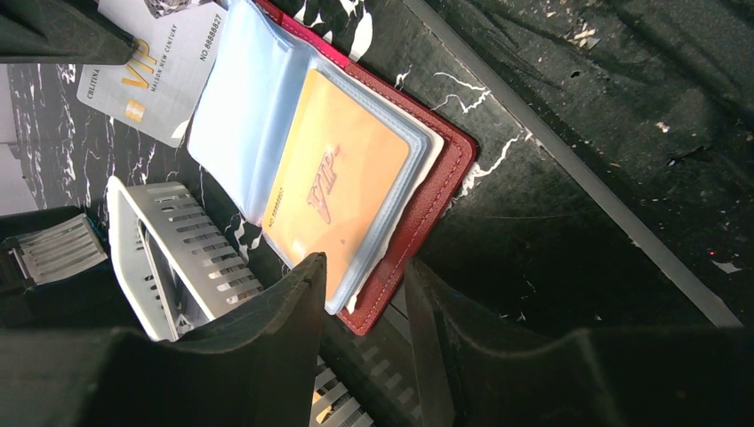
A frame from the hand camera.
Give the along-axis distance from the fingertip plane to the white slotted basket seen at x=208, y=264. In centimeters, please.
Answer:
3.6
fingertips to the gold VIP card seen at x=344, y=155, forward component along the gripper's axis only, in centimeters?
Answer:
2.9
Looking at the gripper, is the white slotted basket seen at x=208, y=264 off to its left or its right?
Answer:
left
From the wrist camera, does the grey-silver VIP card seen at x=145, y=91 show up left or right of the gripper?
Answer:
left
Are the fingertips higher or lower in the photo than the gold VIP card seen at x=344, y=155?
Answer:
lower
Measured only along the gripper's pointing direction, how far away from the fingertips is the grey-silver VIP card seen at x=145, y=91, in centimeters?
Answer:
9.6
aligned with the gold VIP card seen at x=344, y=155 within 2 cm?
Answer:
no
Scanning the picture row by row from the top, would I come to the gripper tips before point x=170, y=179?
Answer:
no
